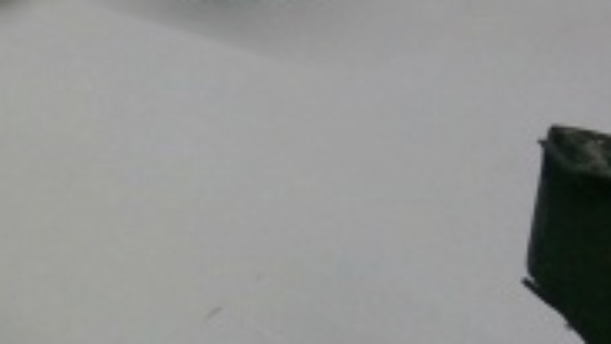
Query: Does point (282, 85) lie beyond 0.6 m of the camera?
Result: no
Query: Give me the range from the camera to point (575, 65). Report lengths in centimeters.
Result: Somewhere near 32.7 cm.
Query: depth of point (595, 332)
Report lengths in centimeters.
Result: Looks like 9.4 cm.
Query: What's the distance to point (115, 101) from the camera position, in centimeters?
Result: Close to 30.1 cm.
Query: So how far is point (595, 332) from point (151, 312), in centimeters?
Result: Roughly 14.3 cm in a straight line.
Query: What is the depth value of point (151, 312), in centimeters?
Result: About 21.2 cm.
